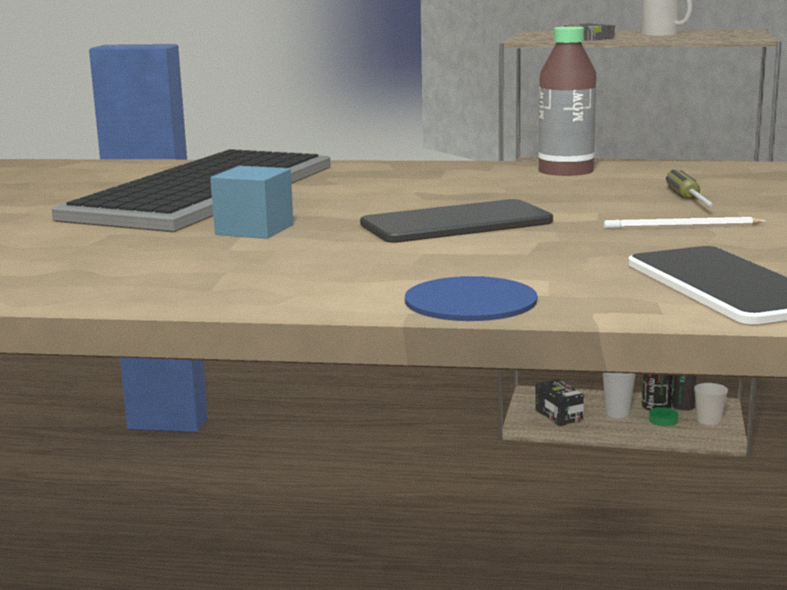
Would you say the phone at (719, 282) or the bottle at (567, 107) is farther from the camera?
the bottle
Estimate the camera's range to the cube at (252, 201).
37.2 in
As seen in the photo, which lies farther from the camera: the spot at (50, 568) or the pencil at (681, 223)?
the spot at (50, 568)
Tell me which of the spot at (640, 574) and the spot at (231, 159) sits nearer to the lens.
the spot at (231, 159)
